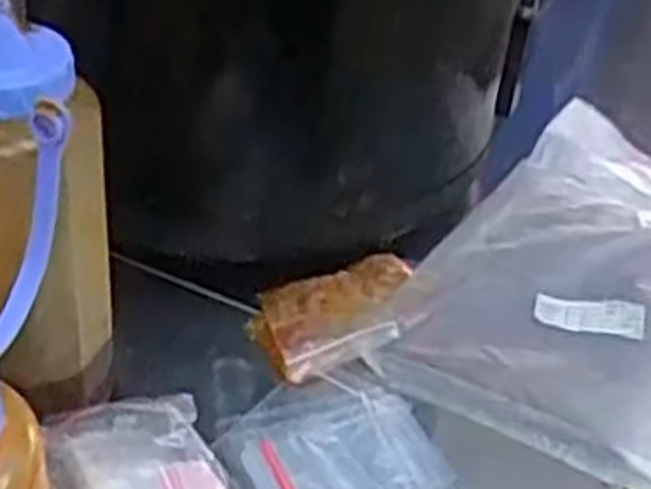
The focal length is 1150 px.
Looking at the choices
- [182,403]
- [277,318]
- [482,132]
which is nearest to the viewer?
[182,403]

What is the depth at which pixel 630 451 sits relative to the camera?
640 mm

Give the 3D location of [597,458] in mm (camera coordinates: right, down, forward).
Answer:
(150, 118, 637)

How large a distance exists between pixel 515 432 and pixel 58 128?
1.208 ft

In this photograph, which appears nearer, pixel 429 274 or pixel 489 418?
pixel 489 418

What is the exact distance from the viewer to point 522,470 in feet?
2.08

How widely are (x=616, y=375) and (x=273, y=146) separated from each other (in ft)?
0.89

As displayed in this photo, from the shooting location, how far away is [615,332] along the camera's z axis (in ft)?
2.27

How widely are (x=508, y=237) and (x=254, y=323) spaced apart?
0.18 metres

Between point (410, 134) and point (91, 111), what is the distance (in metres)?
0.30

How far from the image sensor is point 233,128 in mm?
774

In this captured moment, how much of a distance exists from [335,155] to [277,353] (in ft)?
0.57

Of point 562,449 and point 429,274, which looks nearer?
point 562,449

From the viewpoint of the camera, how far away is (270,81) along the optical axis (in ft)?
2.40

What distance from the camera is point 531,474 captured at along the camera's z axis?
63.3 centimetres

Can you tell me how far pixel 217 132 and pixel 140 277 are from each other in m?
0.12

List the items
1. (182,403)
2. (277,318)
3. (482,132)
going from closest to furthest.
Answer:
(182,403)
(277,318)
(482,132)

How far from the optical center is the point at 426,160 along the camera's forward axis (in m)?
0.81

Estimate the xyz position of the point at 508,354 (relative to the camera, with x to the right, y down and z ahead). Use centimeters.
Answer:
(10.7, 6.5, 68.1)

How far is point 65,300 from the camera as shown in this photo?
1.910 ft

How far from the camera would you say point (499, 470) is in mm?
630

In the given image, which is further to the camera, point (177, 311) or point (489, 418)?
point (177, 311)

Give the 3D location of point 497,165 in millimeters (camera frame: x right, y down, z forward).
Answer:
(121, -55, 824)
